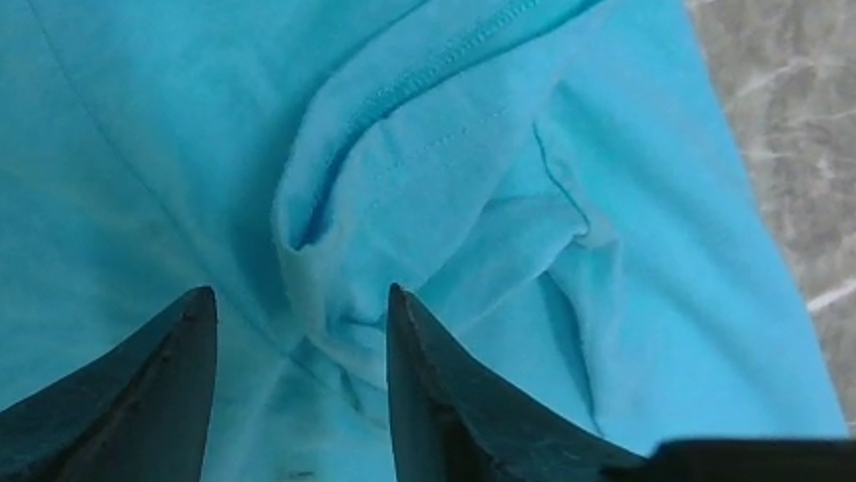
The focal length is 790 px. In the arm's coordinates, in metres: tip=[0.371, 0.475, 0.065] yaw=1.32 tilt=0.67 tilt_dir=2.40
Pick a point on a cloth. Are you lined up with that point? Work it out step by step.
Cloth: at (68, 30)
Going straight down, the gripper lands at: (251, 251)
Gap right in the picture ≈ -0.035 m
Gap up in the picture ≈ 0.050 m
Picture right, in the arm's axes = (cos(yaw), sin(yaw)) = (cos(1.32), sin(1.32)) = (0.248, 0.969)
Picture up, in the arm's axes = (-sin(yaw), cos(yaw)) = (-0.969, 0.248)
Move = gap right × picture right + gap up × picture up = -0.035 × (0.248, 0.969) + 0.050 × (-0.969, 0.248) = (-0.057, -0.022) m
Goal = tip + move = (0.371, 0.475) + (-0.057, -0.022) = (0.314, 0.453) m
Distance to move = √((-0.057)² + (-0.022)²) = 0.061 m
Lined up (within 0.02 m)? 0.061 ≥ 0.02, so no
